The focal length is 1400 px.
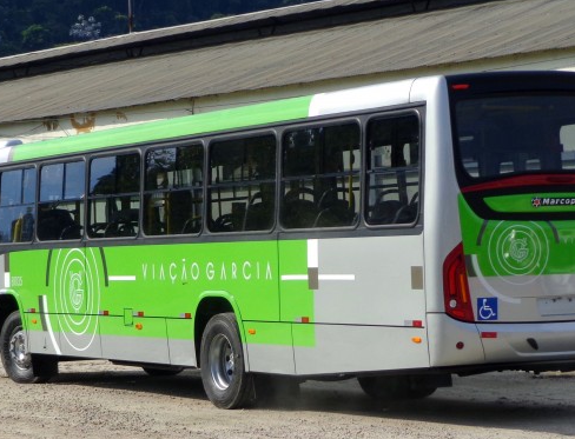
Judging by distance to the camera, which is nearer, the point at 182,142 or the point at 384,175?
the point at 384,175

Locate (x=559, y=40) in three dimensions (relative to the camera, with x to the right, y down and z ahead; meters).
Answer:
(4.97, -3.28, 25.45)

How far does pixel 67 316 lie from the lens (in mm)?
17847

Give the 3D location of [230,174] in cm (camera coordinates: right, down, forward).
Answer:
(-61, -48, 1483)

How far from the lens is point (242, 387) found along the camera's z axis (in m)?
14.5

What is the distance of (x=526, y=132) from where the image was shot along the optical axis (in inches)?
491

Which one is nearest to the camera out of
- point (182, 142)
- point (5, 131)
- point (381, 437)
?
point (381, 437)

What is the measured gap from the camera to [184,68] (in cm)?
3875

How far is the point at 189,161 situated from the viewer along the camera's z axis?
50.8ft

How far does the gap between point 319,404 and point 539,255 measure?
12.6 ft

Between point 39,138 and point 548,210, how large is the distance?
2644 cm

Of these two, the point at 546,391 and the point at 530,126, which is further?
the point at 546,391

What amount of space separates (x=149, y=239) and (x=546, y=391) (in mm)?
4858

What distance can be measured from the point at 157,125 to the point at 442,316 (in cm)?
550

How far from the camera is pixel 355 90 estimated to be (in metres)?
13.3

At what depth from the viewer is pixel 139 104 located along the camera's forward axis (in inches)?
1352

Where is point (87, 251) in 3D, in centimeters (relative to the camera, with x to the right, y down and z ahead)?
(-248, 39, 1737)

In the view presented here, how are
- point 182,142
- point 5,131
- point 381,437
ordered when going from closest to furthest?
point 381,437 → point 182,142 → point 5,131

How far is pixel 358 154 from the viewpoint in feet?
42.5

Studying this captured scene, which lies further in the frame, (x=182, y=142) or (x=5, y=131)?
(x=5, y=131)

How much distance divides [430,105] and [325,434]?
9.96ft

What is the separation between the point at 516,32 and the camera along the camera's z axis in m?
28.2

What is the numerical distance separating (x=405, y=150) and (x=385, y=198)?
1.62 feet
